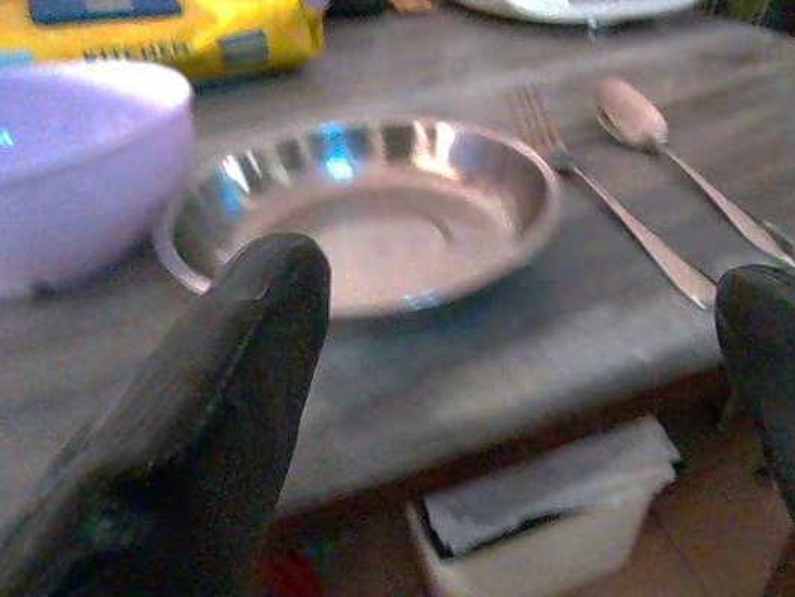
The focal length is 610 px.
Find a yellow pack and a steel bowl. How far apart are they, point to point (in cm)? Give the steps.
Yellow pack: at (230, 30), depth ≈ 43.7 cm
Steel bowl: at (422, 208), depth ≈ 28.1 cm
Offset in the image plane ≈ 20.7 cm
Depth offset = 43.7 − 28.1 = 15.6 cm
Total distance = √(offset in the image plane² + depth offset²) = √(20.7² + 15.6²) = 25.9 cm
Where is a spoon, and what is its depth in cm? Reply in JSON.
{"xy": [631, 118], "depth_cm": 35.4}
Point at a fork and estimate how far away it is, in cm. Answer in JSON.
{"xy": [539, 130], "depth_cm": 36.3}
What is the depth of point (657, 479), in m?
0.722
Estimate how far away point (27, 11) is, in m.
0.406
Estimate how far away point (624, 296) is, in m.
0.237
